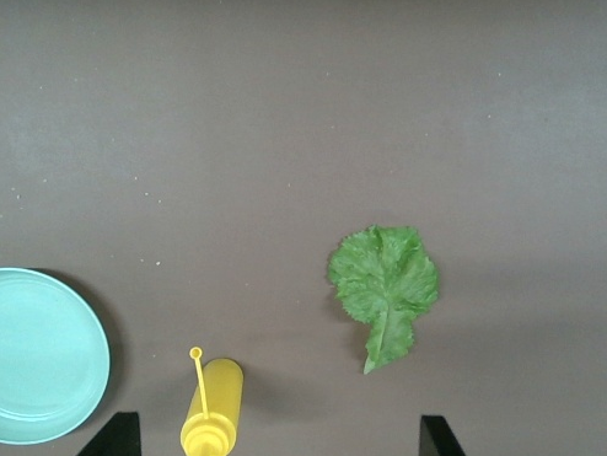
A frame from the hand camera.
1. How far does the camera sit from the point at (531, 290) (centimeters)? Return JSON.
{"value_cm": 54.1}
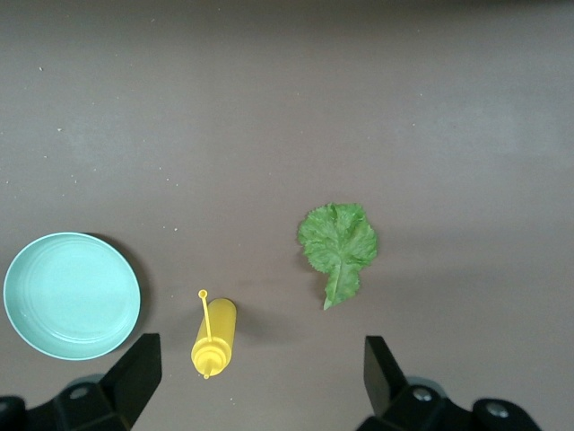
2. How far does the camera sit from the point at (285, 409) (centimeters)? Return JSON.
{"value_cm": 58.1}
